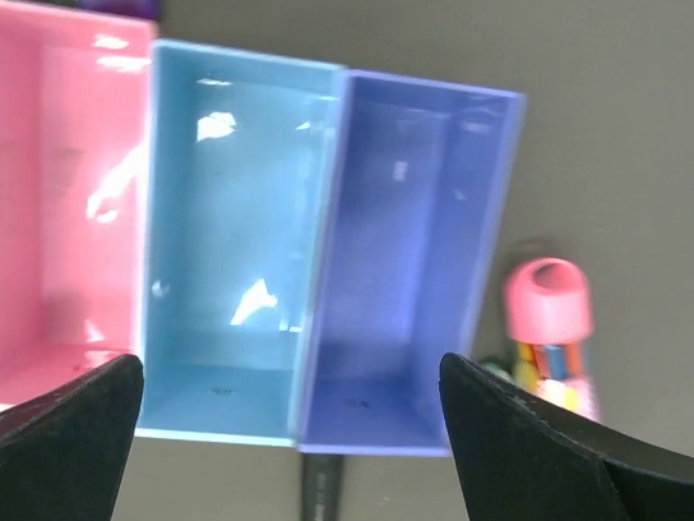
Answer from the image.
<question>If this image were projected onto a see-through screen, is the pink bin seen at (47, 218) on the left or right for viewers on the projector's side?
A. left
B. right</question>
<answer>A.</answer>
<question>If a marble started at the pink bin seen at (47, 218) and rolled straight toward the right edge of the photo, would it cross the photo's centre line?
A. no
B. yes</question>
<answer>B.</answer>
